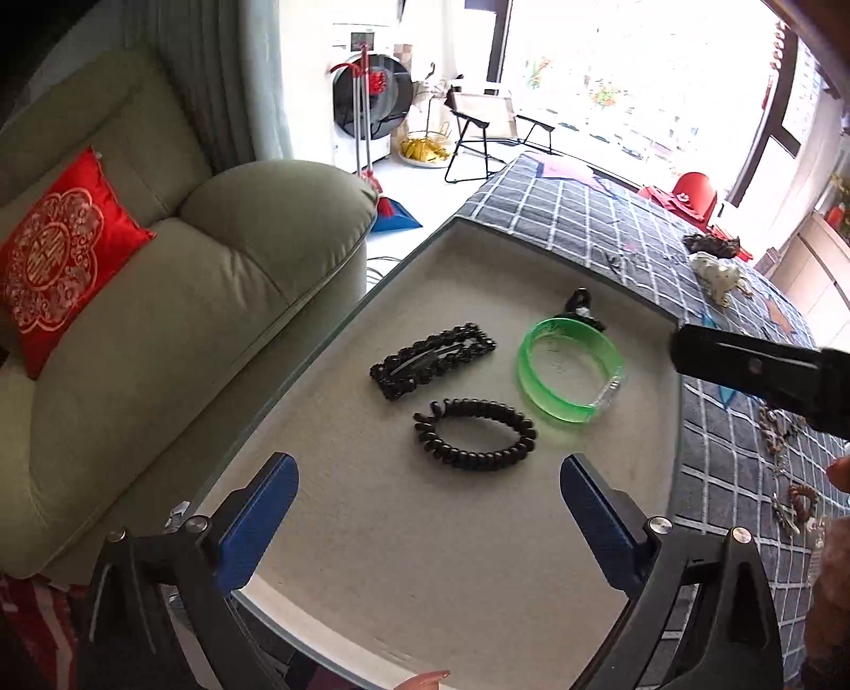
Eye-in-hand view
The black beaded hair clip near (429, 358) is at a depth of 20 centimeters.
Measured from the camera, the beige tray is 14 centimeters away.
